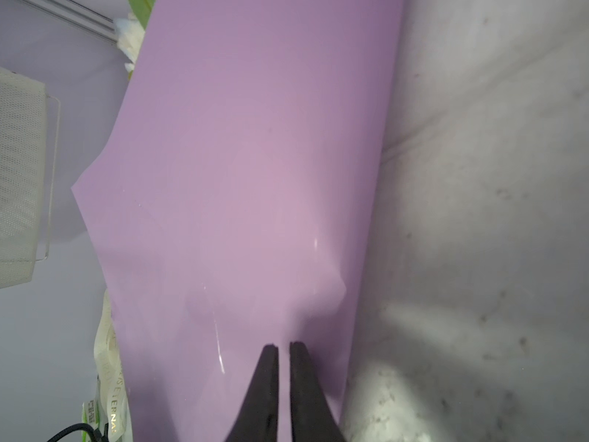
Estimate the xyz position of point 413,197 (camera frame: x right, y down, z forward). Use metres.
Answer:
(0.042, -0.008, 0.090)

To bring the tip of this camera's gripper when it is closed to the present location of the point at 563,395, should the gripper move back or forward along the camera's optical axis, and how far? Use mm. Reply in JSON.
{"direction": "back", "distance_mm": 29}

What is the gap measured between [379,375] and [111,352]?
54.7 centimetres

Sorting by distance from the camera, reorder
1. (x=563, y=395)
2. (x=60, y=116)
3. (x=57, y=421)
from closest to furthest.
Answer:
(x=563, y=395), (x=60, y=116), (x=57, y=421)

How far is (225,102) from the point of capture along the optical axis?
104 millimetres

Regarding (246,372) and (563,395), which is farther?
(246,372)

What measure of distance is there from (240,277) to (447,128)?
0.094 m

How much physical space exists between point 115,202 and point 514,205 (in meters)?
0.216

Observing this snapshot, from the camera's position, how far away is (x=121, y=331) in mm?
183

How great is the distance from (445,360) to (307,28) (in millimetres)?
110

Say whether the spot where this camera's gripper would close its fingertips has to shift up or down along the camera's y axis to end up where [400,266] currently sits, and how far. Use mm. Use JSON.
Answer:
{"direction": "up", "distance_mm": 32}

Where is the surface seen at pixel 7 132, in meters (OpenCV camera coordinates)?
(-0.440, -0.127, 0.351)

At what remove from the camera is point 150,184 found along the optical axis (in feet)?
0.488

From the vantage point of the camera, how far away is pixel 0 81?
1.089ft

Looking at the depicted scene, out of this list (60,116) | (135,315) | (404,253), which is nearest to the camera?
(404,253)

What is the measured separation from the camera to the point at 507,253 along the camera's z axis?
0.241ft

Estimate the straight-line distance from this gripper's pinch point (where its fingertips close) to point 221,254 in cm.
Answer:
4.9

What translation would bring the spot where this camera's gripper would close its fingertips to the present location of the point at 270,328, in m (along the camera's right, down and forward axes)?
(-0.004, -0.003, 0.016)

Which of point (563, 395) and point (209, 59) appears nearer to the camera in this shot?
point (563, 395)

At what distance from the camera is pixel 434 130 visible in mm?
85

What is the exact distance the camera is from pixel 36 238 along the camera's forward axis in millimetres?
423

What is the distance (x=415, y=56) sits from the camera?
0.086 meters

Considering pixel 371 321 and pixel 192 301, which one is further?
pixel 192 301

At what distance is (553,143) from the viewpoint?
0.219 ft

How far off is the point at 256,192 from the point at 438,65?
75 millimetres

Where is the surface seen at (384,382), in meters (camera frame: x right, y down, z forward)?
(0.034, 0.057, 0.098)
